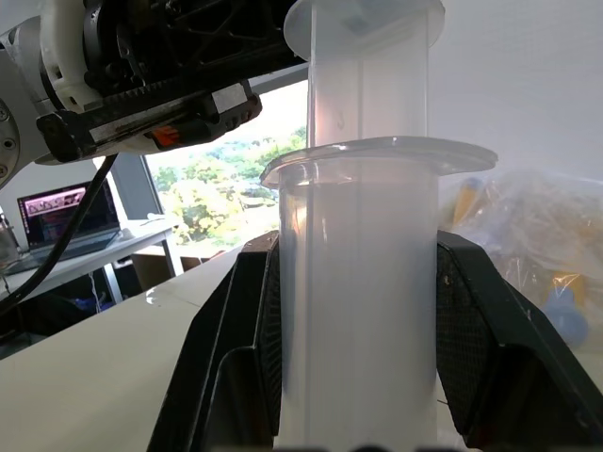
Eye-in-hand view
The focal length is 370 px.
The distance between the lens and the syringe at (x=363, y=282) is 7.4 centimetres.
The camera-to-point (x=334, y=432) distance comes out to 7.9 centimetres.
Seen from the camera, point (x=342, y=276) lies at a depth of 7.4 centimetres.
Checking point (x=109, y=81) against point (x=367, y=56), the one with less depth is point (x=367, y=56).
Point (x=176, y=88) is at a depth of 11.3 centimetres.
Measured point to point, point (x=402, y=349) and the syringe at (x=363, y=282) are 1.6 centimetres apart.
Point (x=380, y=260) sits 7.4 centimetres from the camera.
